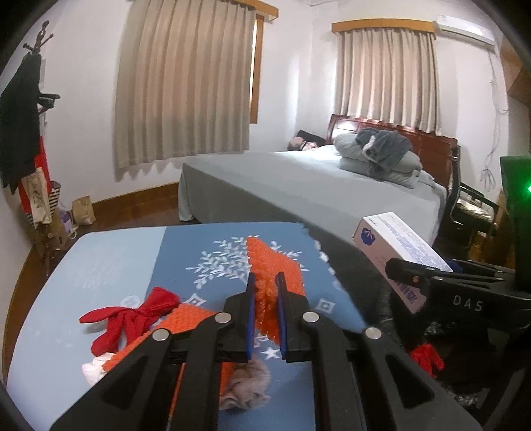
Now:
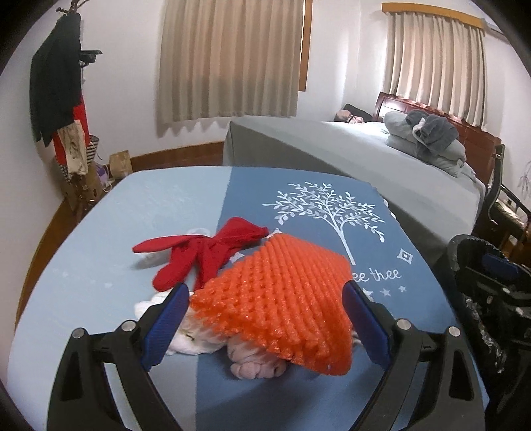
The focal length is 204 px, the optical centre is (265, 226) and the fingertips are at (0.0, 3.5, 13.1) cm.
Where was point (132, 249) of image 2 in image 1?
[79, 320]
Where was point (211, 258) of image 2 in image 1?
[133, 328]
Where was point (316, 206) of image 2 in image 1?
[236, 264]
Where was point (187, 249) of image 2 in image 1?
[117, 320]
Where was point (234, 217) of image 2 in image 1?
[156, 287]
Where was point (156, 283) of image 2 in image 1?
[93, 350]
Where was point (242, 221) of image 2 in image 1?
[162, 291]
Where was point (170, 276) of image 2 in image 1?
[101, 344]
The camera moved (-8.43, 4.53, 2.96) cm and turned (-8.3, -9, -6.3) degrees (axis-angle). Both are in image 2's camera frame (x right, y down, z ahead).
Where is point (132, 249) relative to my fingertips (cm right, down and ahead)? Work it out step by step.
Same point in image 1: (79, 320)
Lens distortion: too large to triangulate
Depth by eye: about 17.6 cm
Right of the camera: about -13.6 cm
Down from the camera: about 2.4 cm
From the fingertips = (right, down, depth) - fingertips = (-13.6, 2.4, 17.6) - (0.0, 3.5, 13.1) = (-13.6, -1.1, 4.5) cm
If I closed now, would that point be between the fingertips? no
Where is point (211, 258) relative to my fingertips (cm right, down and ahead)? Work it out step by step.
Same point in image 1: (133, 328)
Lens distortion: too large to triangulate
Depth by eye: about 19.1 cm
Right of the camera: about -5.2 cm
Down from the camera: about 3.1 cm
From the fingertips = (right, down, depth) - fingertips = (-5.2, 3.1, 19.1) - (0.0, 3.5, 13.1) = (-5.2, -0.4, 6.0) cm
If I closed now, would that point be between the fingertips? no
